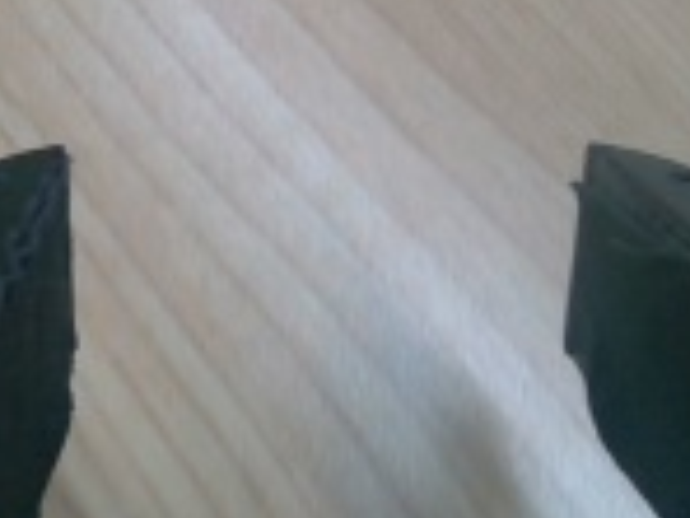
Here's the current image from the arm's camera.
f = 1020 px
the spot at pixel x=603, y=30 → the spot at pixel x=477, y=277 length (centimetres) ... 4.8
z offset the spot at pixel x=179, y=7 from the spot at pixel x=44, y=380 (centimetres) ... 8.0
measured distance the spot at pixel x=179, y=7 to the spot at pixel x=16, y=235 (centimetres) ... 9.3
